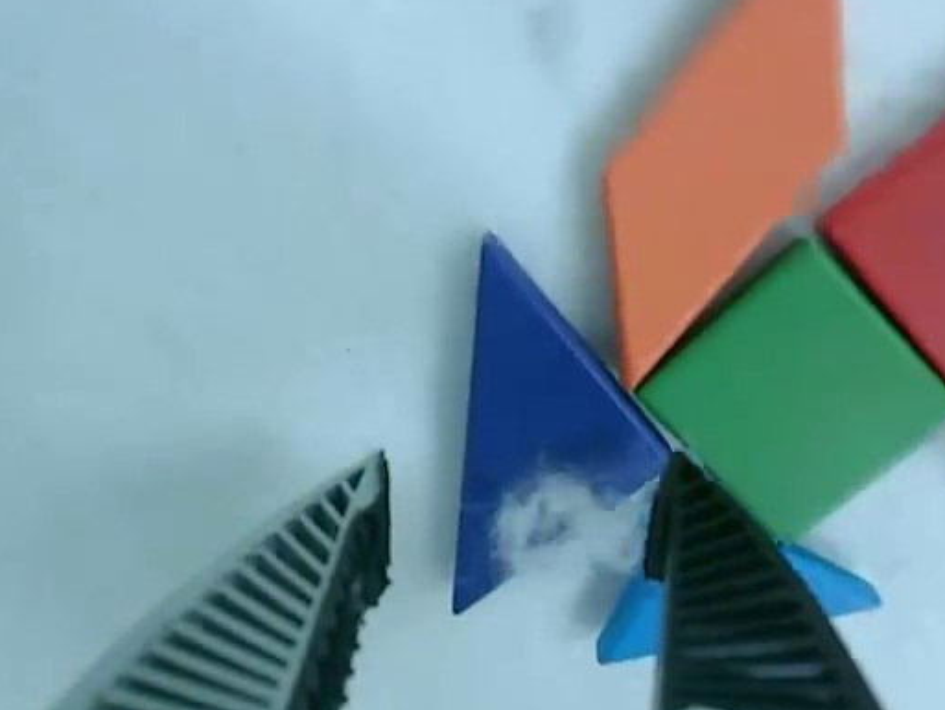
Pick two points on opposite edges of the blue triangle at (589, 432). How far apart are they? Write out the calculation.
True span ≈ 3.2 cm
Opposite edges: (467, 422), (661, 438)
Apparent span = √((661 - 467)² + (438 - 422)²) = 195 px
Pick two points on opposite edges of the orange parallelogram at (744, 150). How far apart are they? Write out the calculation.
True span ≈ 2.5 cm
Opposite edges: (666, 89), (800, 194)
Apparent span = √((800 - 666)² + (194 - 89)²) = 170 px
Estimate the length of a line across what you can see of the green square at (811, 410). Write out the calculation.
True span ≈ 3.6 cm
Opposite edges: (722, 313), (871, 476)
Apparent span = √((871 - 722)² + (476 - 313)²) = 221 px
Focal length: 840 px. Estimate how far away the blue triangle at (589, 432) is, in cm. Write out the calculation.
Distance = focal length × true span / apparent span = 840 × 3.2 / 195 = 13.8 cm
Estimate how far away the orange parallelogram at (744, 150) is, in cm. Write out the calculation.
Distance = focal length × true span / apparent span = 840 × 2.5 / 170 = 12.4 cm
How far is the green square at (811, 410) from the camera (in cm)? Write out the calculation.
Distance = focal length × true span / apparent span = 840 × 3.6 / 221 = 13.7 cm
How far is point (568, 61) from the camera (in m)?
0.126
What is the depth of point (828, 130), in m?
0.120
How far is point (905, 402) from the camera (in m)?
0.129
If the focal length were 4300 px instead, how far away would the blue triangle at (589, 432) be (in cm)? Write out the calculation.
Distance = focal length × true span / apparent span = 4300 × 3.2 / 195 = 70.6 cm
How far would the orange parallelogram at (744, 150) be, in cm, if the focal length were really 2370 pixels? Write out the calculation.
Distance = focal length × true span / apparent span = 2370 × 2.5 / 170 = 34.9 cm
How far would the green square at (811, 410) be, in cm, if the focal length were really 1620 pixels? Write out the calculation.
Distance = focal length × true span / apparent span = 1620 × 3.6 / 221 = 26.4 cm
